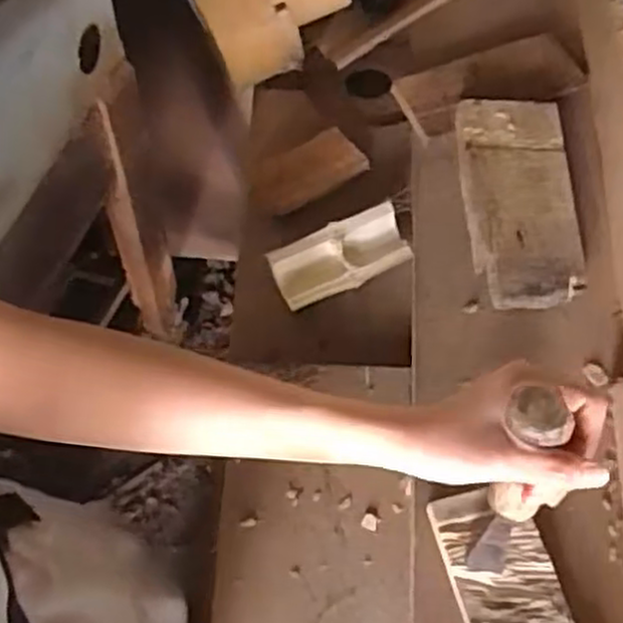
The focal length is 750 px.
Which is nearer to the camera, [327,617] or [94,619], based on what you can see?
[94,619]

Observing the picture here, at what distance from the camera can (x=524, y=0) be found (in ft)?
2.778

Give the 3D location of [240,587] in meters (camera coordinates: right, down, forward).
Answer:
(-0.061, 0.237, 0.638)

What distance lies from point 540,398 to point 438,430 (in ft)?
0.181

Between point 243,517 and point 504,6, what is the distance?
62.8 centimetres

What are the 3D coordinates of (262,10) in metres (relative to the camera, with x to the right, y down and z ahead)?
(-0.050, -0.310, 0.782)

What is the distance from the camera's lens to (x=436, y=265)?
0.691 m

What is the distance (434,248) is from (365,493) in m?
0.232

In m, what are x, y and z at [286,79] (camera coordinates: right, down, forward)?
(-0.028, -0.265, 0.867)

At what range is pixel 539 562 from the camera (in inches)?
21.46

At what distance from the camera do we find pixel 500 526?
46.4 cm

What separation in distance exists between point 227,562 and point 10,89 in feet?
1.677

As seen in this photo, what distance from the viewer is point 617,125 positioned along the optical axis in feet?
2.393

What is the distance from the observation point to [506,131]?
737 millimetres

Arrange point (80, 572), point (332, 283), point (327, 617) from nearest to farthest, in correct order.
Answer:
1. point (80, 572)
2. point (327, 617)
3. point (332, 283)

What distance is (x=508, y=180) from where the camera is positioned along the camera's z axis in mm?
710

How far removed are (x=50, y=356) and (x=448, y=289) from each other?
408 mm

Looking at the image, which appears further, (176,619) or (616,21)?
(616,21)

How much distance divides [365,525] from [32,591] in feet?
1.135

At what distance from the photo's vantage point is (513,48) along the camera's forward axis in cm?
82.4

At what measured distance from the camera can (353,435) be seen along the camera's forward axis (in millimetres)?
400

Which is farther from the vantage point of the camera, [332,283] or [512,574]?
[332,283]

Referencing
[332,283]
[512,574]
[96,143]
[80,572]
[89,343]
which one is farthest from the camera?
[96,143]
